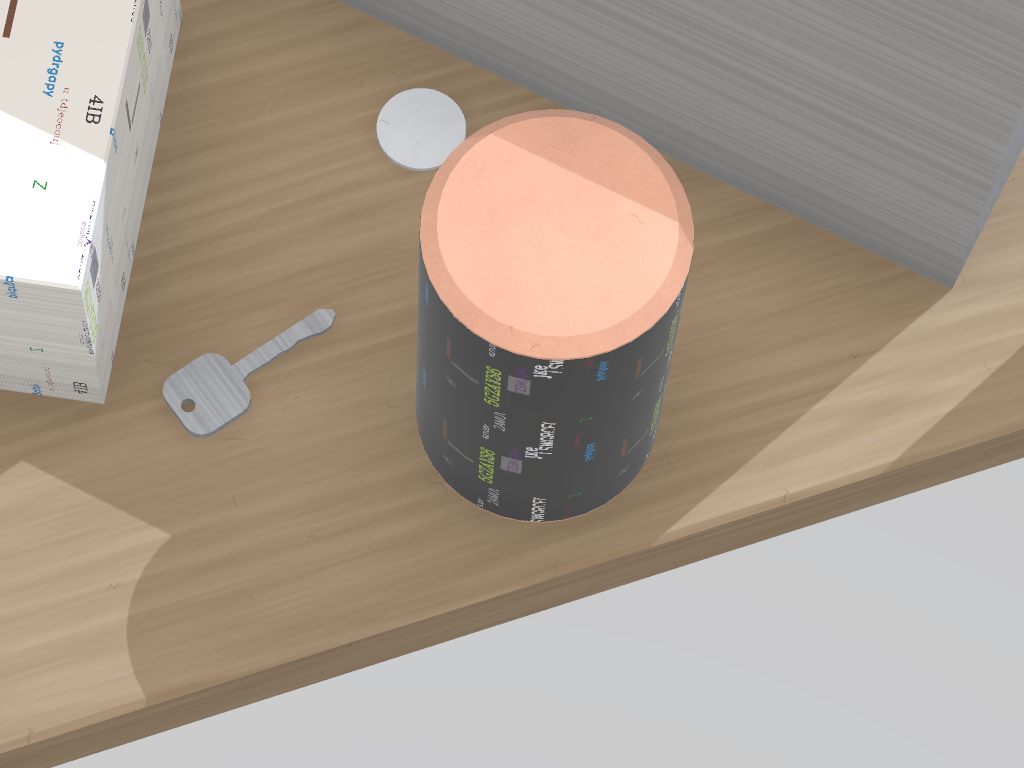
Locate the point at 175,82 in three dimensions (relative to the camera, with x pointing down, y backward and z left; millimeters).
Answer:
(-85, -953, 95)

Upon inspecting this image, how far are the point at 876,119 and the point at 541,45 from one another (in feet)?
0.344

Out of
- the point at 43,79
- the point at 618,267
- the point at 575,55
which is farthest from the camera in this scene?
the point at 575,55

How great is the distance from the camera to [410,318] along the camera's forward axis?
92.9 centimetres

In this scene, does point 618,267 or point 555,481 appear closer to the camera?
point 618,267

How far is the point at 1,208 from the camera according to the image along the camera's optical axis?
2.793ft

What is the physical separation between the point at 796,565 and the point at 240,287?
764 millimetres

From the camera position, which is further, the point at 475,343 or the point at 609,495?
the point at 609,495

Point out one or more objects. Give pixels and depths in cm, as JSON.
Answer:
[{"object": "coin", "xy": [420, 128], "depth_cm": 94.8}, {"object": "can", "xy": [548, 311], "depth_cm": 79.8}]

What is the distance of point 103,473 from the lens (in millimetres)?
908

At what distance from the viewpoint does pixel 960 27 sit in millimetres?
816

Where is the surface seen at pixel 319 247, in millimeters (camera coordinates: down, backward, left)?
(-38, -936, 53)

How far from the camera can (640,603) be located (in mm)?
1644

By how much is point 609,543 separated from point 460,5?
0.508 feet

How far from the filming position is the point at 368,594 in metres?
0.898

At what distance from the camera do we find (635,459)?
89.2 centimetres

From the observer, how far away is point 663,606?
1.644 m

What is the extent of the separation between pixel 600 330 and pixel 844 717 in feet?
2.818
